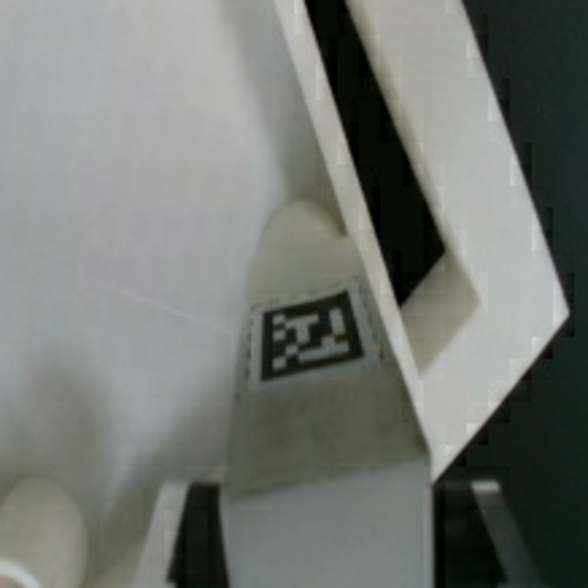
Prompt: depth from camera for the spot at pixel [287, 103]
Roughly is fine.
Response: 14 cm

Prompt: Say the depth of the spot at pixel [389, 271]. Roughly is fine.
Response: 15 cm

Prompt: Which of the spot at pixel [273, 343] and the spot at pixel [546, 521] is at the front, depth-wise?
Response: The spot at pixel [273, 343]

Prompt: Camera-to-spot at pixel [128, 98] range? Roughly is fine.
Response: 14 cm

